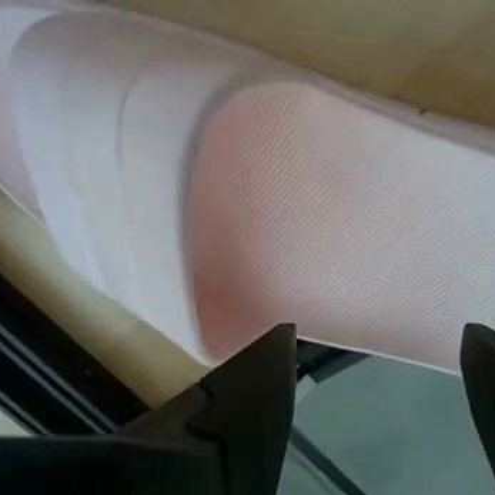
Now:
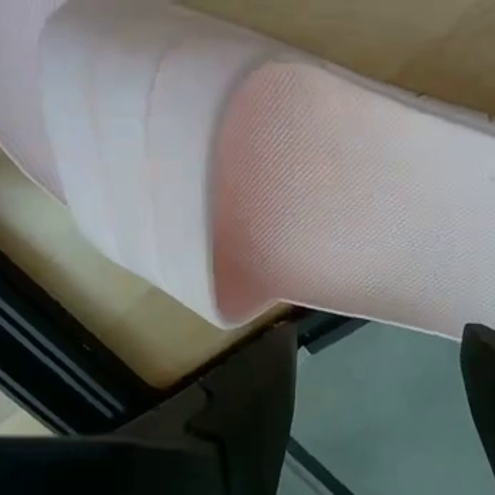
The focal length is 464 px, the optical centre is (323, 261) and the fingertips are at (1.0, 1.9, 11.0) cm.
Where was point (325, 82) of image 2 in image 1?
[318, 100]
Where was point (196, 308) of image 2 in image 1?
[179, 341]
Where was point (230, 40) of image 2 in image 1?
[211, 59]
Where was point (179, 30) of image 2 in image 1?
[156, 49]
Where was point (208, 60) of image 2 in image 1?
[186, 81]
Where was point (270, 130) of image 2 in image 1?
[260, 154]
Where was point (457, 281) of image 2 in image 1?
[467, 315]
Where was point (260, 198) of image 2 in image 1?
[252, 225]
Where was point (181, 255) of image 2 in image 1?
[159, 281]
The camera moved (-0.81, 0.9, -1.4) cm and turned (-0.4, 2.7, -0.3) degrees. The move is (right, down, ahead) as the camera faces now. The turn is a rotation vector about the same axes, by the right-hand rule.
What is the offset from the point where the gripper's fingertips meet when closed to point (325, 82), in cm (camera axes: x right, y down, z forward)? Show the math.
Match in image 1: (318, 100)
Lens distortion: small
Corrected for the turn = (318, 100) rotated by (0.4, -2.7, 0.3) degrees = (297, 96)
Shift in x = 297 - 325 = -28 px
Pixels from centre = 297 - 323 = -26 px
Depth = (focal length * move right - pixels from centre * move ahead) / shift = (464 * (-0.81) - (-26) * (-1.4)) / (-28) = (-375.84 - 36.4) / (-28) = -412.24 / (-28) = 14.7 cm
Right of the camera = (x - centre x) * depth / focal length = (325 - 323) * 14.7 / 464 = 0.1 cm
Down from the camera = (y - centre y) * depth / focal length = (82 - 261) * 14.7 / 464 = -5.7 cm
Offset = (right, down, depth) - fingertips = (0.1, -5.7, 14.7) - (1.0, 1.9, 11.0) = (-0.9, -7.6, 3.7) cm
Between the fingers? no
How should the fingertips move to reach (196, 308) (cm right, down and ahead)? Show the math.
Match in image 1: (179, 341)
Lens distortion: small
Corrected for the turn = (179, 341) rotated by (0.4, -2.7, 0.3) degrees = (154, 338)
Shift in x = 154 - 196 = -42 px
Pixels from centre = 154 - 323 = -169 px
Depth = (focal length * move right - pixels from centre * move ahead) / shift = (464 * (-0.81) - (-169) * (-1.4)) / (-42) = (-375.84 - 236.6) / (-42) = -612.44 / (-42) = 14.6 cm
Right of the camera = (x - centre x) * depth / focal length = (196 - 323) * 14.6 / 464 = -4.0 cm
Down from the camera = (y - centre y) * depth / focal length = (308 - 261) * 14.6 / 464 = 1.5 cm
Offset = (right, down, depth) - fingertips = (-4.0, 1.5, 14.6) - (1.0, 1.9, 11.0) = (-5.0, -0.4, 3.6) cm
Between the fingers? no
